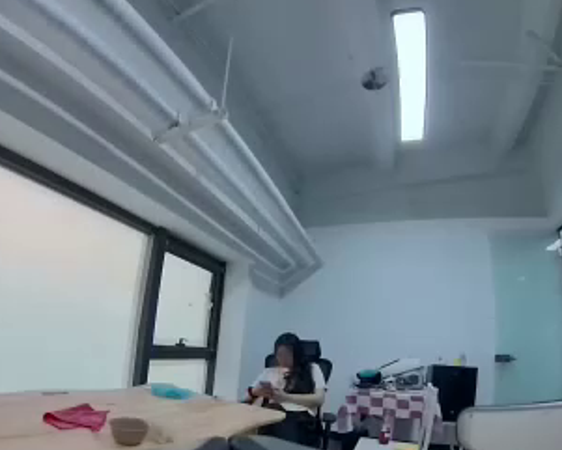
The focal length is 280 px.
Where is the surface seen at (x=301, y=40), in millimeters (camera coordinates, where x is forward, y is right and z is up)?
(2131, 200, 1441)

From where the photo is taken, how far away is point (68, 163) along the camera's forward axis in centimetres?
109.1

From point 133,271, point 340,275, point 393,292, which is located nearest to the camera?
point 133,271

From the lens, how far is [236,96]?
2495 mm

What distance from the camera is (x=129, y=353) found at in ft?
4.85

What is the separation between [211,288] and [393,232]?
209.1cm

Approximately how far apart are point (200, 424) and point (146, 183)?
1224 millimetres

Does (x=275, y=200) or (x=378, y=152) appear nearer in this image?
(x=275, y=200)

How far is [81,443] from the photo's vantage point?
0.41 meters

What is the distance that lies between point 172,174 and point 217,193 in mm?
339

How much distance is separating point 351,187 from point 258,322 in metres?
2.05

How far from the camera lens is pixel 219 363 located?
86.96 inches

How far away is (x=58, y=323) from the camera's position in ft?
3.54

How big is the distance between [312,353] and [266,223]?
107.8 centimetres

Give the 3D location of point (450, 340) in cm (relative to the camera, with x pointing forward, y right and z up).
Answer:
(251.2, 172.5, -104.8)

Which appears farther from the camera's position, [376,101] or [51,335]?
[376,101]

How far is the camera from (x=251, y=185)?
1.85 meters

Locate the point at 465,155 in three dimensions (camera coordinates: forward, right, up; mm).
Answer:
(3286, 2220, 893)

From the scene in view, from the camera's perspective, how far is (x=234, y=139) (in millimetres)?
1380

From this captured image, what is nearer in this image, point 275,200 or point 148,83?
point 148,83

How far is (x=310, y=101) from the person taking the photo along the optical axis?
2725mm

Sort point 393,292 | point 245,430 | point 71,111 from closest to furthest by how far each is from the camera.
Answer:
1. point 245,430
2. point 71,111
3. point 393,292

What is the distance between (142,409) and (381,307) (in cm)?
263.0
